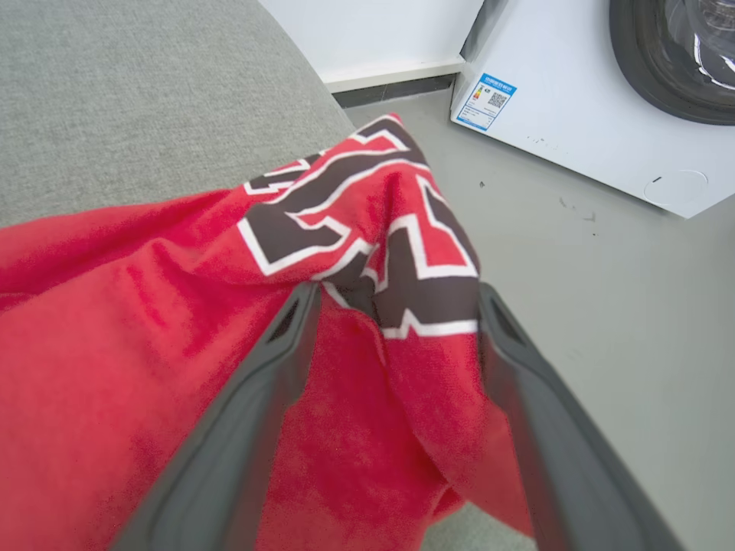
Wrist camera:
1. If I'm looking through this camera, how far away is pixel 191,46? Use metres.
0.198 metres
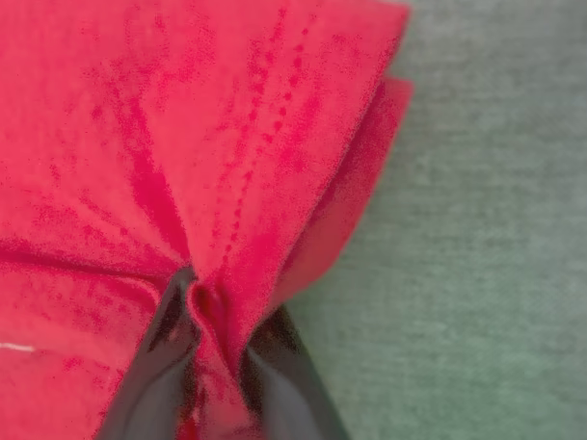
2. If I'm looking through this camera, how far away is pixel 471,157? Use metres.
0.088 metres
